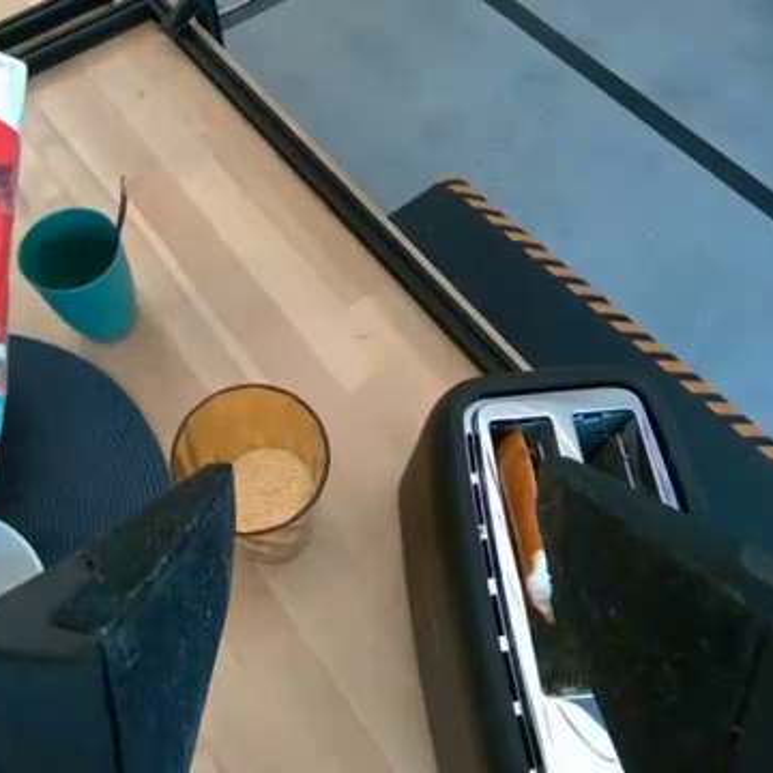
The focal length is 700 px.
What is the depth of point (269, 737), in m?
0.477
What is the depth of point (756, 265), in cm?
163.5
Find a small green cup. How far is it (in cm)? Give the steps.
Pixel: (82, 267)
Opposite edges: (58, 213), (97, 340)
Size in the image = sqrt((97 - 58)^2 + (340 - 213)^2) = 133 px
Real size: about 10.8 cm
Distance = focal length * real size / size in the image = 700 * 10.8 / 133 = 56.8 cm
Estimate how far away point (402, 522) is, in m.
0.520
